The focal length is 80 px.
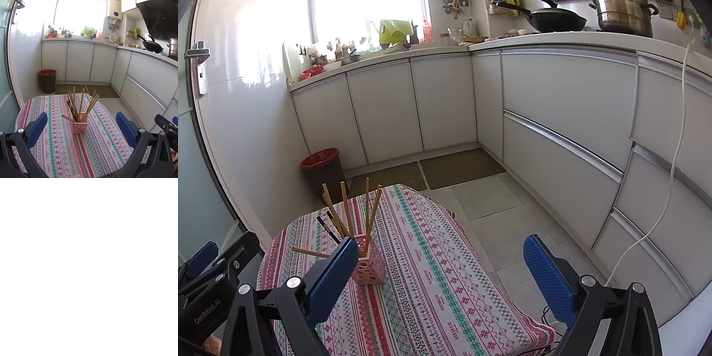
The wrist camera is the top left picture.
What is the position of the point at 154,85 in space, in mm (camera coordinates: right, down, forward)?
(627, -32, 623)

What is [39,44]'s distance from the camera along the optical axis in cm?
89.1

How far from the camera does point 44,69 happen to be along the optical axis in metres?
1.181

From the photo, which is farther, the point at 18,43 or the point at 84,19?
the point at 84,19

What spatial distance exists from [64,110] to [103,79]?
109.0cm

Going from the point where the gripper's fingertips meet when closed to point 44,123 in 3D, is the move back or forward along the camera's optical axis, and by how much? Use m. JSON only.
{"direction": "back", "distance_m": 0.035}

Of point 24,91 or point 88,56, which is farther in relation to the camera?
point 88,56

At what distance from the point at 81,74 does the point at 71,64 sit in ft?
0.768

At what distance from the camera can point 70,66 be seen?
49.58 inches

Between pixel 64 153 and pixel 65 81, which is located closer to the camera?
pixel 64 153

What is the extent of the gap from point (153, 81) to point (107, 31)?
1.521 meters

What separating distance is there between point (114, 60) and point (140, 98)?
2.638 feet

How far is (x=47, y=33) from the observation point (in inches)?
42.23

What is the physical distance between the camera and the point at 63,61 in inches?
47.13

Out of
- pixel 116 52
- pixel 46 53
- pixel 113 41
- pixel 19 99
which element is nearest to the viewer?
pixel 19 99

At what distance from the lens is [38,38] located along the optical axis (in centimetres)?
82.5

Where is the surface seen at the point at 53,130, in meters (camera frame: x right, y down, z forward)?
(-0.187, 0.229, 0.387)

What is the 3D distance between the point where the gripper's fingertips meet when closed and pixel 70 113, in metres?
0.435

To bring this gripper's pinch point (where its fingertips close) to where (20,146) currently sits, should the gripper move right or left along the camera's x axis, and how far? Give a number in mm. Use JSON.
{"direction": "left", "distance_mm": 44}

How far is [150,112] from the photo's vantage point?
648mm

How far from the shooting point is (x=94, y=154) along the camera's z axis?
1.018 ft

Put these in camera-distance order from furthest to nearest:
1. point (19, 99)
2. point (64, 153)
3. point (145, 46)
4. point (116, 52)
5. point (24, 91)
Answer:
point (116, 52), point (145, 46), point (24, 91), point (19, 99), point (64, 153)

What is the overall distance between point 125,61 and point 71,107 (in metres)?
1.031

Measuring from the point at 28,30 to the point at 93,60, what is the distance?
1.015 metres

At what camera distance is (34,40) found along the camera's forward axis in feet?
2.373

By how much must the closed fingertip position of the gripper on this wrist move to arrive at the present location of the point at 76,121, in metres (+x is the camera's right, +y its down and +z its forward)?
(-0.050, 0.122, 0.261)

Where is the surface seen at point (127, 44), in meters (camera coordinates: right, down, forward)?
(0.823, -0.913, 1.436)
